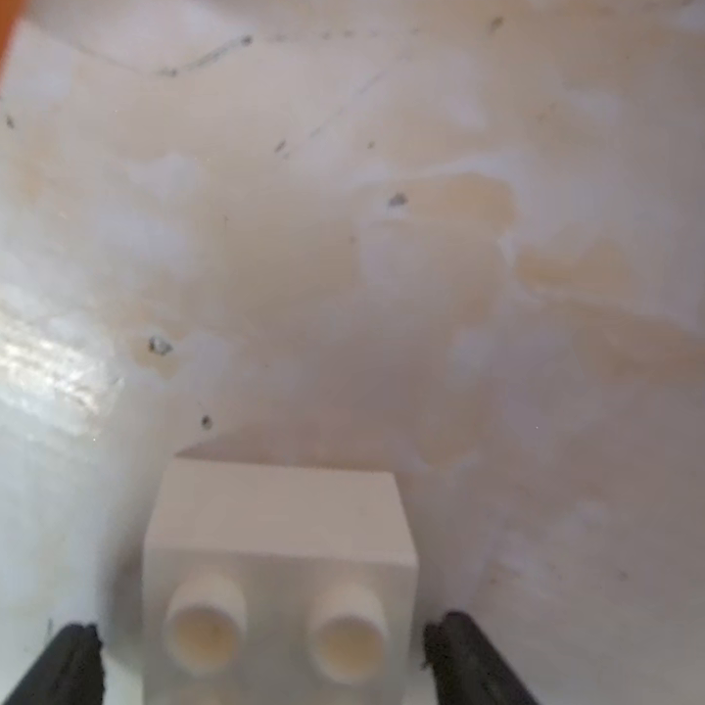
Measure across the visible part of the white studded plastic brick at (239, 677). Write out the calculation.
Physical span: about 3.2 cm
Edge pixels: (144, 677), (406, 677)
Span in pixels = 406 - 144 = 262 px
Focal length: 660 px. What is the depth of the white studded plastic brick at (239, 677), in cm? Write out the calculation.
Distance = focal length * physical span / span in pixels = 660 * 3.2 / 262 = 8.1 cm
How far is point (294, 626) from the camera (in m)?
0.078
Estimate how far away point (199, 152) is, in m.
0.086
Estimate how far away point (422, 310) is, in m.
0.090
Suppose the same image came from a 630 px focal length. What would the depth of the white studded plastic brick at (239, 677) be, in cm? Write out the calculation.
Distance = focal length * physical span / span in pixels = 630 * 3.2 / 262 = 7.7 cm
